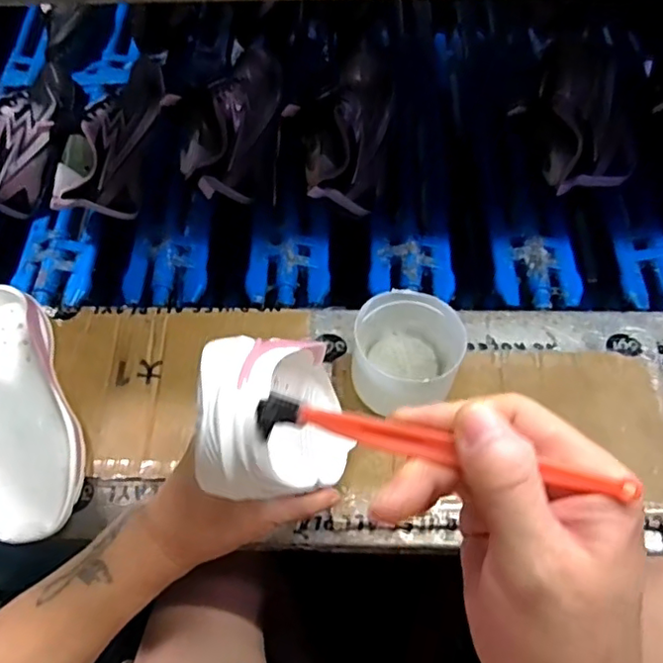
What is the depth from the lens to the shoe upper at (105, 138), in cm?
73.9
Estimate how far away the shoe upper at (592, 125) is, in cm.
72.1
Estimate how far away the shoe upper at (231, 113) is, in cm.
74.0
